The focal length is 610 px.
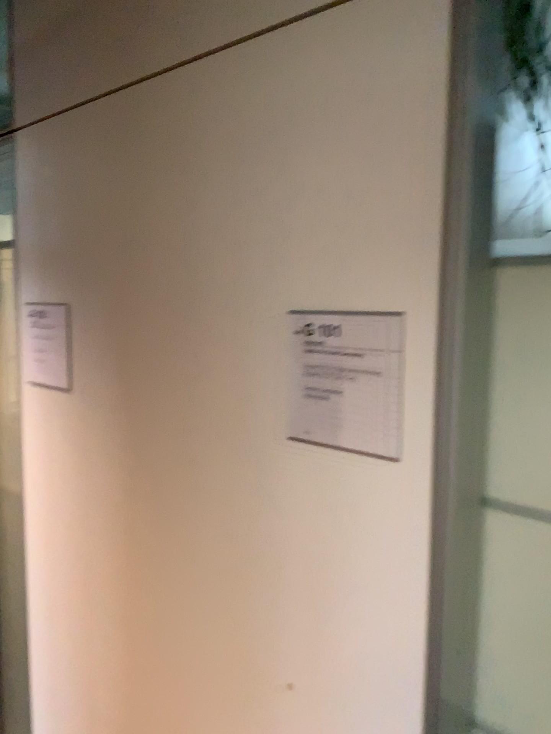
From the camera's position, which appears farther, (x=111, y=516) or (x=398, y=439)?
(x=111, y=516)

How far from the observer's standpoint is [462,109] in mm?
778

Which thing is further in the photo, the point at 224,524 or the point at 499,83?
the point at 224,524

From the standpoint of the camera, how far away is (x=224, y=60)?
3.51ft

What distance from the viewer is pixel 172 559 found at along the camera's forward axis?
127 cm

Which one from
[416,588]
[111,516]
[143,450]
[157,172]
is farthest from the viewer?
[111,516]

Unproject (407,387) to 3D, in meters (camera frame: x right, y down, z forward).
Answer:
(0.19, 0.04, 0.86)

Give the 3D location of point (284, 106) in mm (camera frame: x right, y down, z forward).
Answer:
(16, -405, 975)

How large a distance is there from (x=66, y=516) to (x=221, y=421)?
2.37 ft

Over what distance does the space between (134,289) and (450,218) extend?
29.0 inches

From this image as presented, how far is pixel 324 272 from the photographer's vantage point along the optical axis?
37.1 inches

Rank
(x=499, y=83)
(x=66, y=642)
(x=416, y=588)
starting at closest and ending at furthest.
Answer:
(x=499, y=83), (x=416, y=588), (x=66, y=642)

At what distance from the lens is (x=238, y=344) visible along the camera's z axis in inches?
42.5

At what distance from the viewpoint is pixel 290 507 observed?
102 centimetres

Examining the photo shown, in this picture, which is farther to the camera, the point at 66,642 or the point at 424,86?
the point at 66,642

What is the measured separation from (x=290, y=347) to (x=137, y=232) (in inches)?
19.4

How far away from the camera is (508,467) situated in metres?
0.88

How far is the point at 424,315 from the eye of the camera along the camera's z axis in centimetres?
83

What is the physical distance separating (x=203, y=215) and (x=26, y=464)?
3.50ft

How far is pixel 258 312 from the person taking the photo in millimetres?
1040

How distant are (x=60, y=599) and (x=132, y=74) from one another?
4.42 ft

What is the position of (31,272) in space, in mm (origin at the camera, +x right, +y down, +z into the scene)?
(-660, -236, 1657)

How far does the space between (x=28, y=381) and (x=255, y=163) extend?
1019 millimetres
